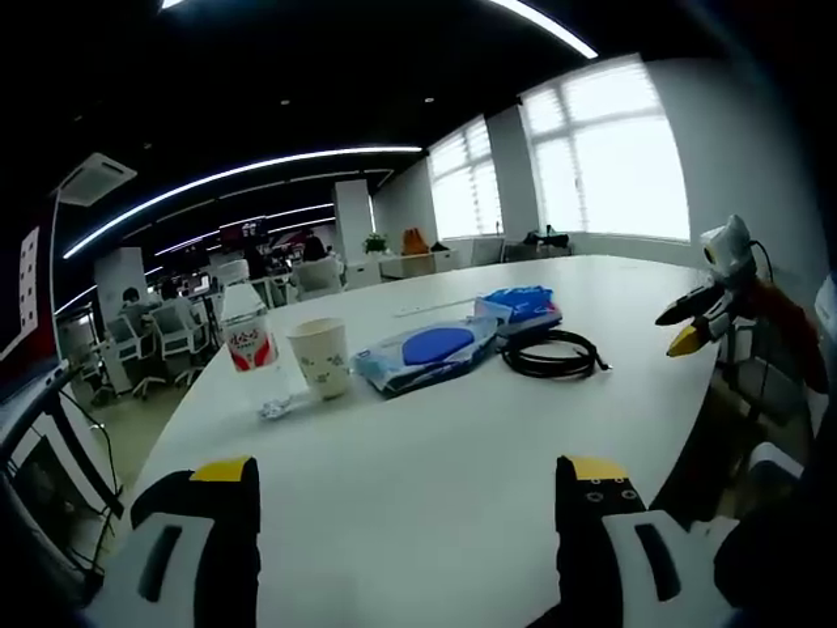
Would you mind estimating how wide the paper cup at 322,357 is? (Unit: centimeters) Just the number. 5.8
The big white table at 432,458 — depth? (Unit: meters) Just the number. 0.203
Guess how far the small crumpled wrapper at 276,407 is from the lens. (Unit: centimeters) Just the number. 28.4
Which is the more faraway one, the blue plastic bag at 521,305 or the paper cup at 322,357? blue plastic bag
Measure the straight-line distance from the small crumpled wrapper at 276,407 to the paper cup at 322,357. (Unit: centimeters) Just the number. 8.3
